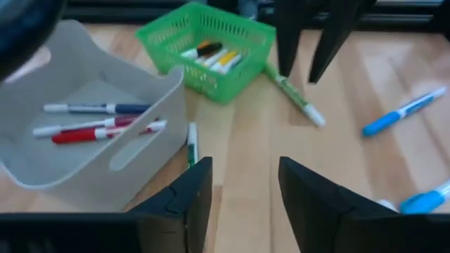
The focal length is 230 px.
Query: If this image were rotated 180 degrees, which side of the gripper would the pink-capped marker seen at (119, 121) be on, left or right?
1. left
2. right
Result: 2
Query: From the middle of the image, which direction, right or left, should a sideways sweep go so that it reaches the border having never met the pink-capped marker seen at (119, 121)?
1. left
2. right
Result: 2
